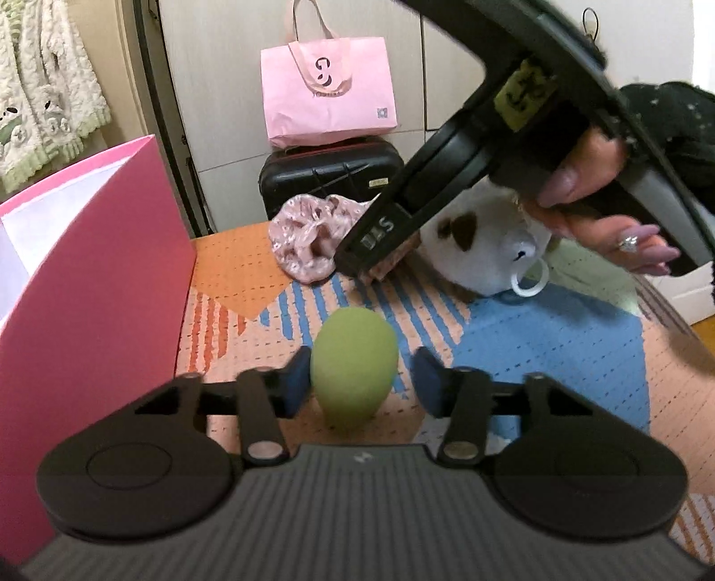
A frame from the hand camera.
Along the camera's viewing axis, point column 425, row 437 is 13.7cm out.
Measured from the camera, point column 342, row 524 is 4.2cm away.
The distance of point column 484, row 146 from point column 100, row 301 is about 15.8cm.
